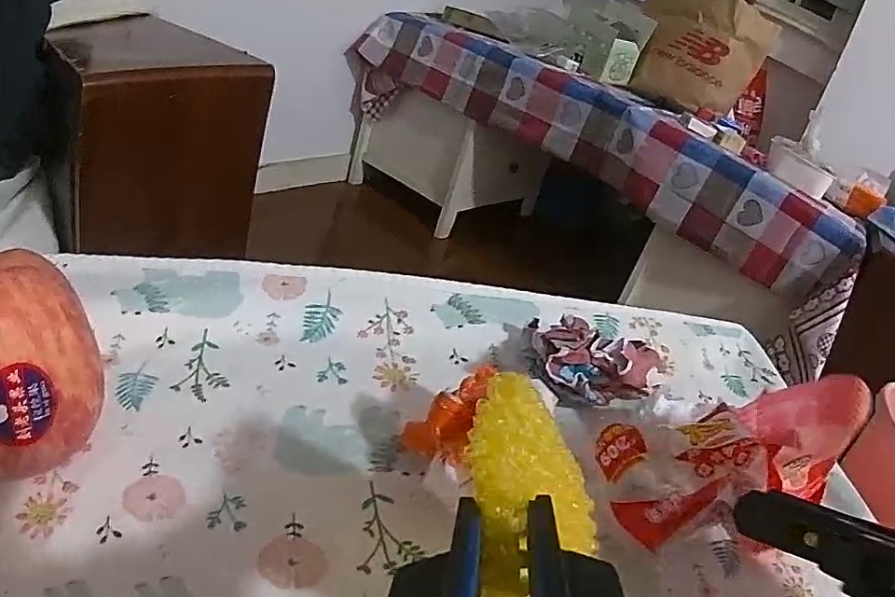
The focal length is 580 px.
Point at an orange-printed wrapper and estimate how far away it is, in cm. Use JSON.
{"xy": [448, 415], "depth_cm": 20.8}
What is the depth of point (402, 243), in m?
1.419
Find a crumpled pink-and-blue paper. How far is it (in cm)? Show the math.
Location: (595, 359)
Opposite edges: (532, 344), (653, 389)
Apparent span = sqrt((653 - 532)^2 + (389 - 344)^2) = 129 px
Actual span: about 6.7 cm
Distance = focal length * actual span / apparent span = 580 * 6.7 / 129 = 30.1 cm
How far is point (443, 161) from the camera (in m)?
1.420
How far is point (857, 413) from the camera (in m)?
0.228
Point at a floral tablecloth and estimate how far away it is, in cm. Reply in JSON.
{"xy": [157, 558], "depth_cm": 15.7}
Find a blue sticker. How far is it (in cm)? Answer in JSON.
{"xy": [19, 405], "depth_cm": 12.7}
